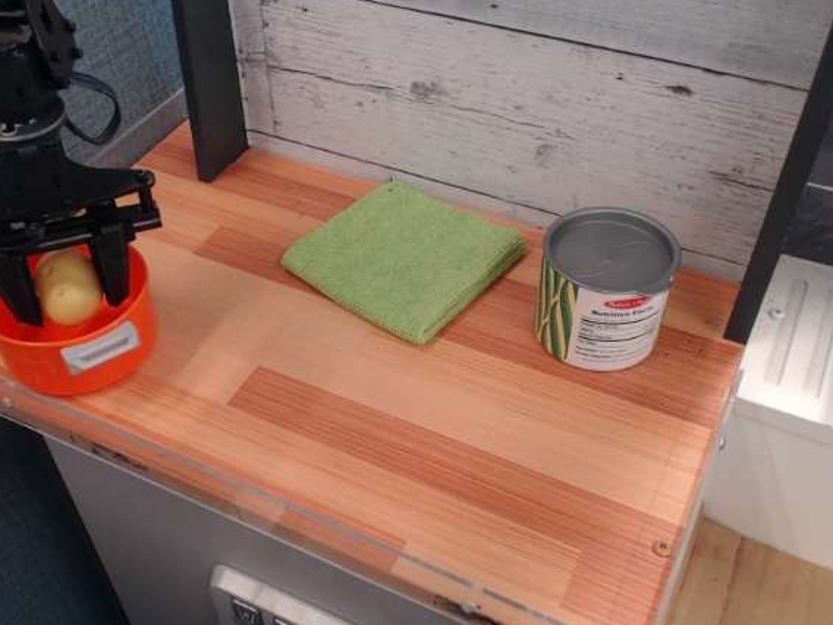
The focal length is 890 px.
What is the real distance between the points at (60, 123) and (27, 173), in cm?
2.9
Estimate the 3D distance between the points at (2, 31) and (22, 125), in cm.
3.7
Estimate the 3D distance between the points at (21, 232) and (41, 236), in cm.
1.0
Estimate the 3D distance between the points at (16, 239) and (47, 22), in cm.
10.7
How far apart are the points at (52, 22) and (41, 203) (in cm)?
8.1
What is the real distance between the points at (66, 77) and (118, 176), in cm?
6.0
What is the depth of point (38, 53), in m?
0.367
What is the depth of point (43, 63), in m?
0.368
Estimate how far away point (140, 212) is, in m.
0.438
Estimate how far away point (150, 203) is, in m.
0.438
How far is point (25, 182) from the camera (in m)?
0.394
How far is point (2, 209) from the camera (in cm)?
40.8
